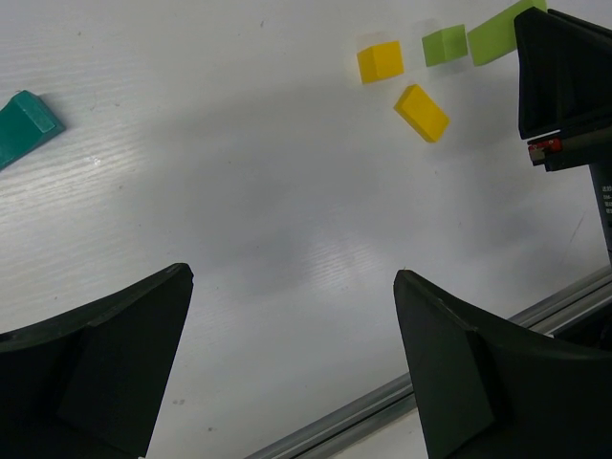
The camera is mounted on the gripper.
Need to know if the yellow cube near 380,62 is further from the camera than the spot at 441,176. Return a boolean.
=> False
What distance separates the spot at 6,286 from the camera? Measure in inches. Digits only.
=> 9.8
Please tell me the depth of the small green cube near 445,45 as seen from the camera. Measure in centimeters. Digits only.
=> 31.0
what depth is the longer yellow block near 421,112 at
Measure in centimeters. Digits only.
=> 32.9
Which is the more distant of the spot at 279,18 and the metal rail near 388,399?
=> metal rail near 388,399
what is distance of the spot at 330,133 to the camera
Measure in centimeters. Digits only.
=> 31.3
